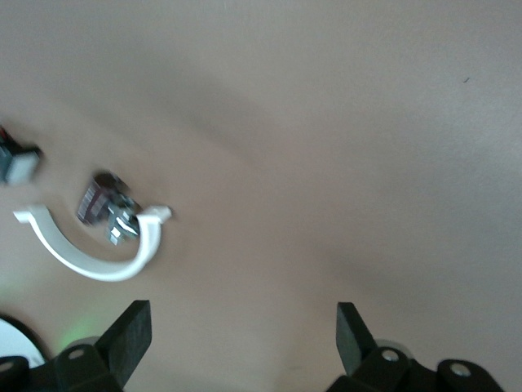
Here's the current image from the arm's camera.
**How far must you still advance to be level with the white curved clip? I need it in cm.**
23.2 cm.

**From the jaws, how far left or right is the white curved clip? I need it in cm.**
Left: 20.5 cm.

